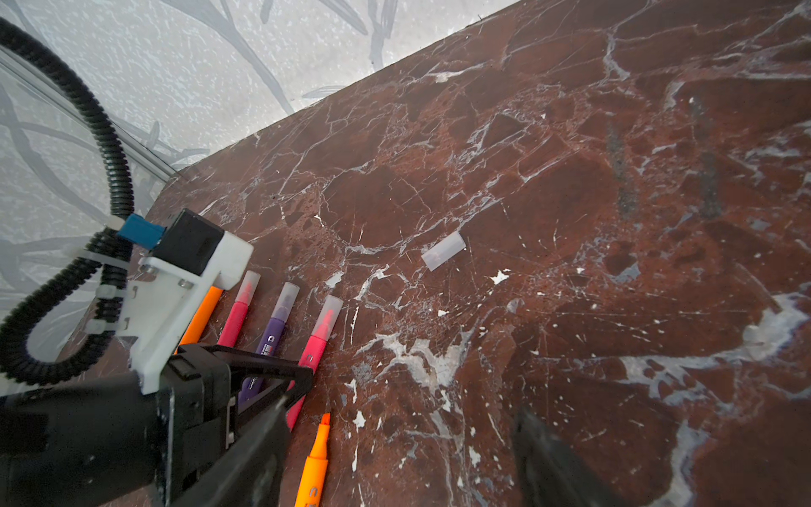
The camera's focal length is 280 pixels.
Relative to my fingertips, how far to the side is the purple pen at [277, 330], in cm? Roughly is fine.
Something like 12 centimetres to the left.
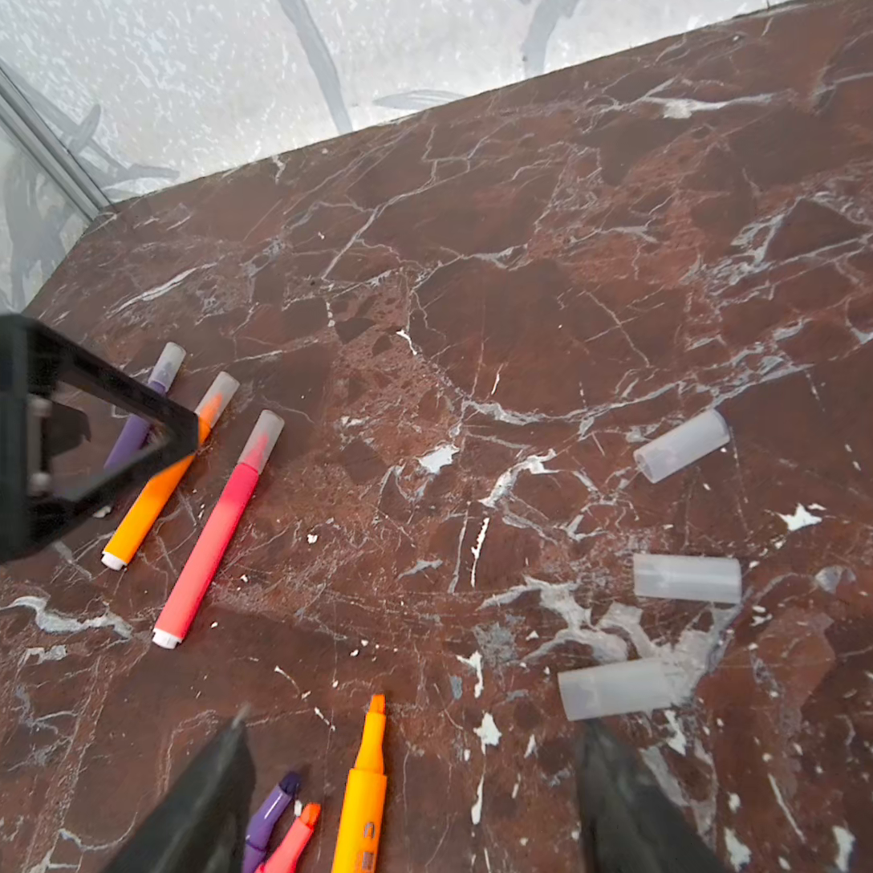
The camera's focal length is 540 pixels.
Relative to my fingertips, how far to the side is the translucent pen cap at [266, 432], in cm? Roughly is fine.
Something like 9 centimetres to the left.
